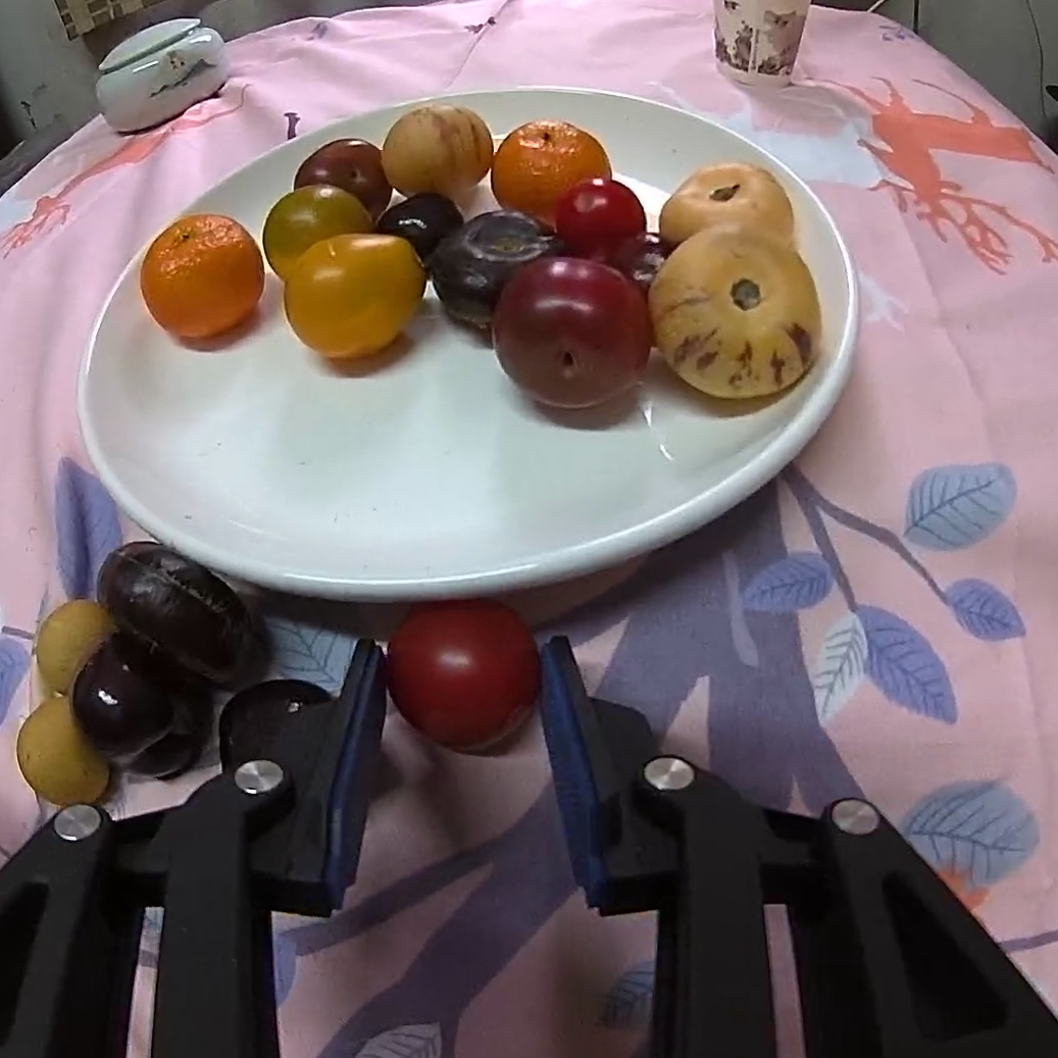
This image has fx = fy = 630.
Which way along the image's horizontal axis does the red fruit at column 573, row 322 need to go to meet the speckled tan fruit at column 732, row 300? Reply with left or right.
right

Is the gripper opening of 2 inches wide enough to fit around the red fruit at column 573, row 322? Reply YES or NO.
YES.

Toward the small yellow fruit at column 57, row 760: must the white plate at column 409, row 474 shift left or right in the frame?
left

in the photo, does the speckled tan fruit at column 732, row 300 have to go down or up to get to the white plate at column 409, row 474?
down

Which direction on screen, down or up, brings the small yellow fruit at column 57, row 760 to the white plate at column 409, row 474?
up

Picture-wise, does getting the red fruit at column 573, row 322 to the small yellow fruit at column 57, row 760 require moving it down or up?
down

